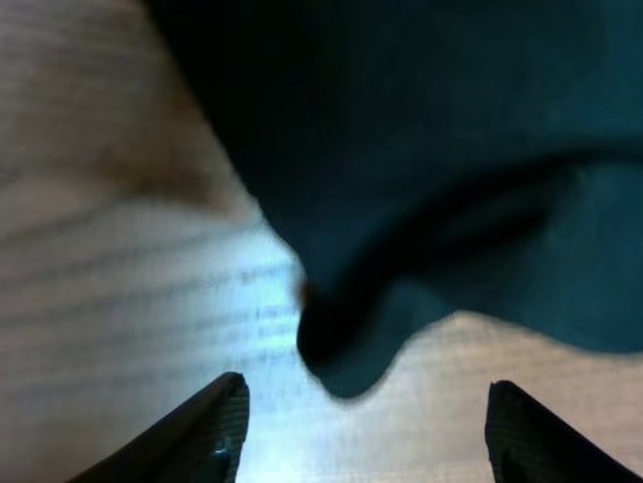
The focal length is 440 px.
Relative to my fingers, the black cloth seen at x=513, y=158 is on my right.
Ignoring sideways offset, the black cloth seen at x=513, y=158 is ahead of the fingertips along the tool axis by 0.06 metres.
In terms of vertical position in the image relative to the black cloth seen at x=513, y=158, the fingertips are further down.
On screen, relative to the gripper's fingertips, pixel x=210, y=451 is lower.
